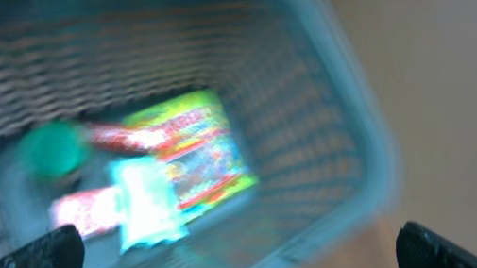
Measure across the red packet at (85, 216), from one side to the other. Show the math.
True size: about 6.0 cm
Edges: (82, 191), (89, 236)
Size in the image = sqrt((89 - 82)^2 + (236 - 191)^2) = 46 px
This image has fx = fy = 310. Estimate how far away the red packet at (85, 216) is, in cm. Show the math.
Depth = focal length * true size / size in the image = 310 * 6.0 / 46 = 40.4 cm
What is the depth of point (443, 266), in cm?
7.4
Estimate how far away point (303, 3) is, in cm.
37.7
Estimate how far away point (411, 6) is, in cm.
51.0
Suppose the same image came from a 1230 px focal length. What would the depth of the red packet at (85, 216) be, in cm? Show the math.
Depth = focal length * true size / size in the image = 1230 * 6.0 / 46 = 160.4 cm
